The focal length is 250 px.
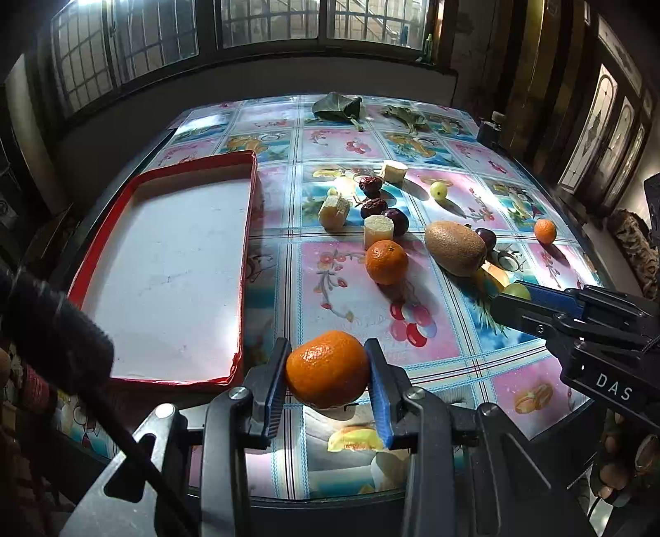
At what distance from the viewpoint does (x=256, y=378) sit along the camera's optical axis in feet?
0.277

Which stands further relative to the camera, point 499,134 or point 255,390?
point 499,134

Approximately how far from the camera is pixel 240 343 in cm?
14.7

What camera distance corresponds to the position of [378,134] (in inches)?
16.29

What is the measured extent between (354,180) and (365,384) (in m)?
0.272

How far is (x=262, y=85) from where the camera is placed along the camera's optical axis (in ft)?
3.283

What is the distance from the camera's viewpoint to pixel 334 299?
8.08 inches

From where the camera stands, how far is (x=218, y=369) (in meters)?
0.164

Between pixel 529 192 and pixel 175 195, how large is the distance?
58.6cm

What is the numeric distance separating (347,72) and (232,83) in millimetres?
601

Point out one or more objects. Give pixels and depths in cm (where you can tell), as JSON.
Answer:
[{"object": "red tray", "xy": [246, 248]}, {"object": "dark box", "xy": [489, 132], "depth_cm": 42.1}, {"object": "small orange", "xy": [545, 230]}]

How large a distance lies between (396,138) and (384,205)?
0.826 ft

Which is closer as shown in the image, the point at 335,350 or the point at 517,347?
the point at 335,350

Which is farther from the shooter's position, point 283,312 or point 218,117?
point 218,117

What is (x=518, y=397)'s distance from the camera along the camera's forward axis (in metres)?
0.147

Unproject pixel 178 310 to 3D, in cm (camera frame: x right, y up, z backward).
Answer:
(-12.7, -2.7, -18.9)

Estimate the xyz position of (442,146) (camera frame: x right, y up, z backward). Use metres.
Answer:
(0.224, 0.259, -0.410)

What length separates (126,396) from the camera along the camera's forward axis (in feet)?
0.459
